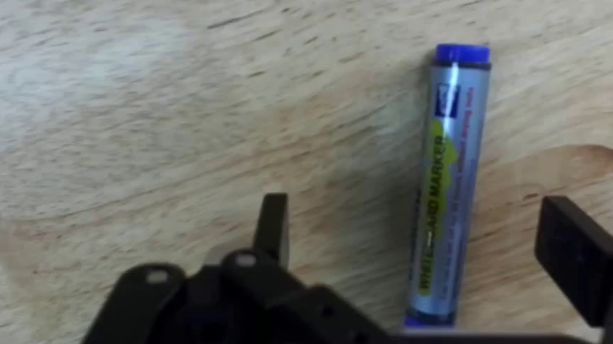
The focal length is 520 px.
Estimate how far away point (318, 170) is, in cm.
18.0
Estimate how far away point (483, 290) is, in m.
0.192
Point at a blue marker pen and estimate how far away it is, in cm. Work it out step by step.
Pixel: (460, 72)
Opposite edges: (421, 183), (473, 189)
Size in pixels = sqrt((473 - 421)^2 + (189 - 183)^2) = 52 px
Actual size ≈ 1.7 cm
Distance = focal length * actual size / size in pixels = 520 * 1.7 / 52 = 17.0 cm
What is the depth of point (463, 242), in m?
0.170
